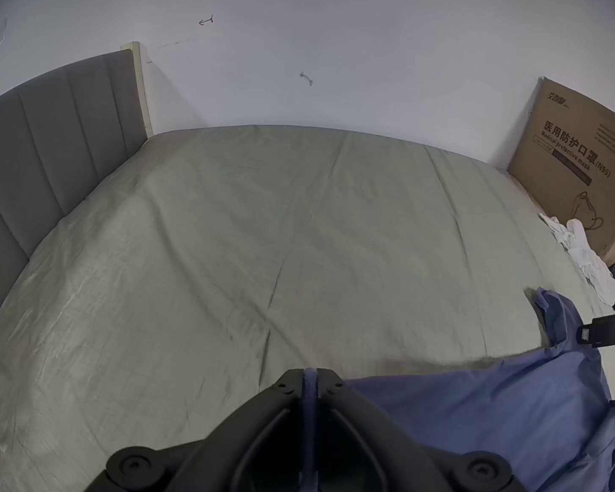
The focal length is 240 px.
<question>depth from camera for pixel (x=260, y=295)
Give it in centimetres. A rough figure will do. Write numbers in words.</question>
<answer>twenty-seven centimetres</answer>
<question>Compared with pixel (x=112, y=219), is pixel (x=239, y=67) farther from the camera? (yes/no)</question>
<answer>yes</answer>
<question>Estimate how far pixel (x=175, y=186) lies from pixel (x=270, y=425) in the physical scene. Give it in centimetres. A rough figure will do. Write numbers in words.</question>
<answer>fifty centimetres</answer>
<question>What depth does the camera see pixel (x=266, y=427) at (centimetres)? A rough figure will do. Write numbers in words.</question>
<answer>six centimetres</answer>
